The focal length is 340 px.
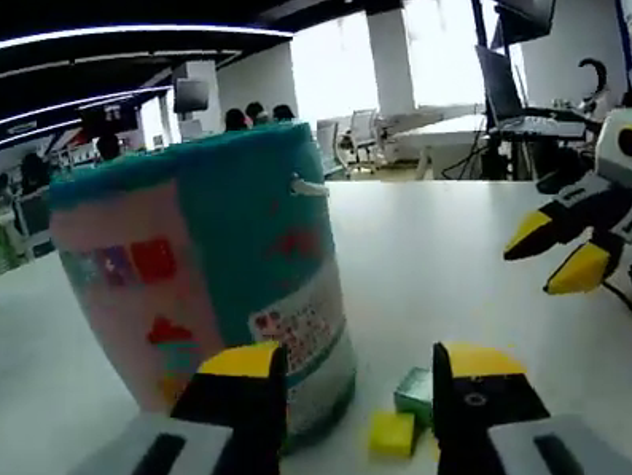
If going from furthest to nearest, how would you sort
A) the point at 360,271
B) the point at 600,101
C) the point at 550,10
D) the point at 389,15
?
the point at 389,15
the point at 600,101
the point at 550,10
the point at 360,271

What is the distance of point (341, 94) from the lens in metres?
5.073

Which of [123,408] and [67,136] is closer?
[123,408]

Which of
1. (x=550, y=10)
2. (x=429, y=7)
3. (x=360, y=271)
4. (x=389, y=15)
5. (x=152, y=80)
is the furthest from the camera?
(x=152, y=80)

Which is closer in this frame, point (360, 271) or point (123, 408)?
point (123, 408)

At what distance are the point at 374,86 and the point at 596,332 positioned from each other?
5.098 metres

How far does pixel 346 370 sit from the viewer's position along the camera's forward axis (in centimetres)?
23.0

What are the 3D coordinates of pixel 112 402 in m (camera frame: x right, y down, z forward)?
(-0.197, 0.162, 0.249)

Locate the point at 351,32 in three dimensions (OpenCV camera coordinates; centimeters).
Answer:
(49.8, -323.0, 458.9)

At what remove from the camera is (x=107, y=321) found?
14.9 centimetres

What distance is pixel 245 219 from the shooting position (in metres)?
0.148

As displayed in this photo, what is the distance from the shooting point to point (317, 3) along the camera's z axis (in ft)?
13.676

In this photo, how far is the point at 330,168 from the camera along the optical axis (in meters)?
3.217

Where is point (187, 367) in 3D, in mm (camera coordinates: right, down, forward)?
(-67, 67, 155)

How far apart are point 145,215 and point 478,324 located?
0.947 ft

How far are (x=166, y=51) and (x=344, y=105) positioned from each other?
10.591ft

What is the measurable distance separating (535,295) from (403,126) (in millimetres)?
4657

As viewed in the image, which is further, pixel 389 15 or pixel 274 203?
pixel 389 15

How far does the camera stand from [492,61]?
0.821 meters

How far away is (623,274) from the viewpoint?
10.40 inches

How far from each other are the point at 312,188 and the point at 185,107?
3364 mm

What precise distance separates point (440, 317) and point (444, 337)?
0.032 m

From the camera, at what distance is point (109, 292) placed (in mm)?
140
